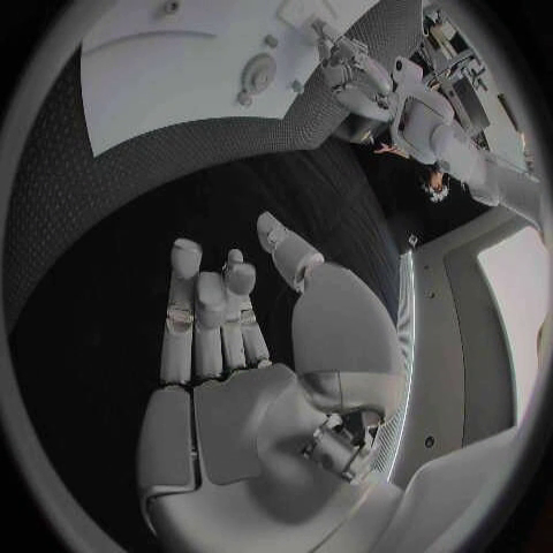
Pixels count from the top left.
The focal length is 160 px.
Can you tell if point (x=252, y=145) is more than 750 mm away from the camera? Nope.
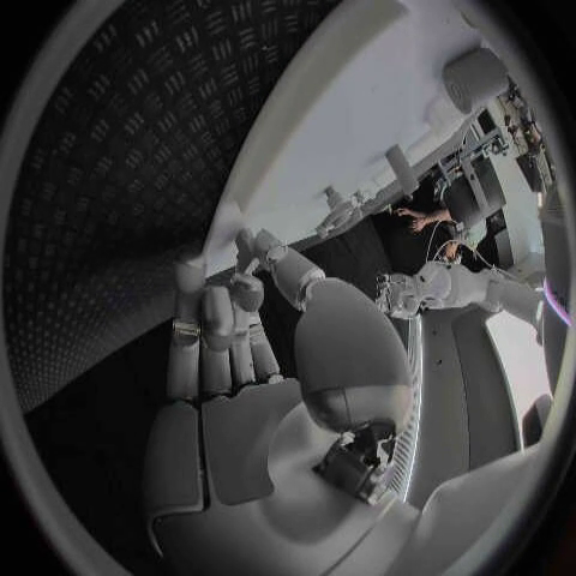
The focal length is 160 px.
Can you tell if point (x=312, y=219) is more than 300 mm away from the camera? Nope.
